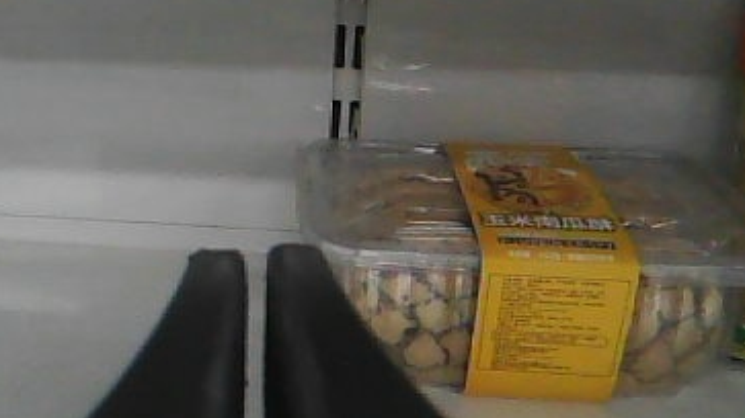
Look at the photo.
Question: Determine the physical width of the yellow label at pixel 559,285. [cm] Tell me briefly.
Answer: 7.2 cm or so.

